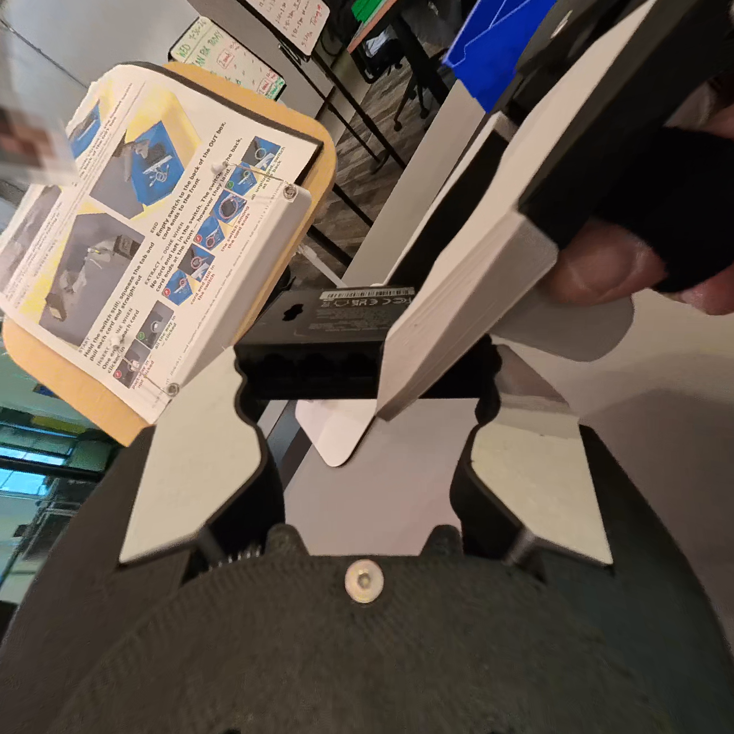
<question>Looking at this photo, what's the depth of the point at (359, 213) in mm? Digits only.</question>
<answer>1516</answer>
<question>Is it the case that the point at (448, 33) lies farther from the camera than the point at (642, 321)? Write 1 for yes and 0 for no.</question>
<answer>1</answer>
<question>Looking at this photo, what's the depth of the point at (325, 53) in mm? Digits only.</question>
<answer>4057</answer>
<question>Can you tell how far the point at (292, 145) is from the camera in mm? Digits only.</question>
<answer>271</answer>
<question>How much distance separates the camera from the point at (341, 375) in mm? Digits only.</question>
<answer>105</answer>
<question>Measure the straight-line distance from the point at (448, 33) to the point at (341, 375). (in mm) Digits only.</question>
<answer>3137</answer>
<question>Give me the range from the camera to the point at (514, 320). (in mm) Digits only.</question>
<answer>83</answer>
